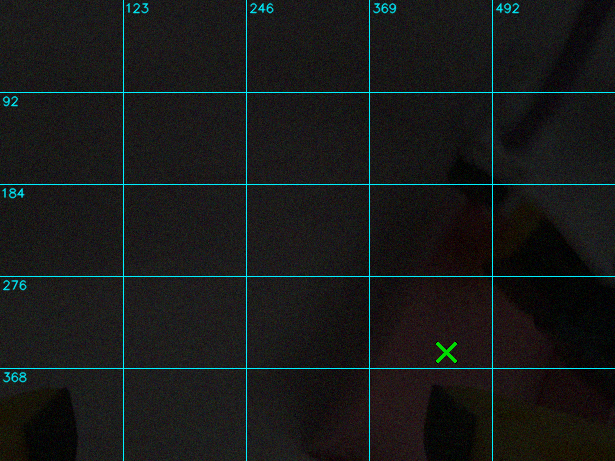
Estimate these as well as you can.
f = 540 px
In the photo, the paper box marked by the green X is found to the right of the gripper.
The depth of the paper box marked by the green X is 11 inches.
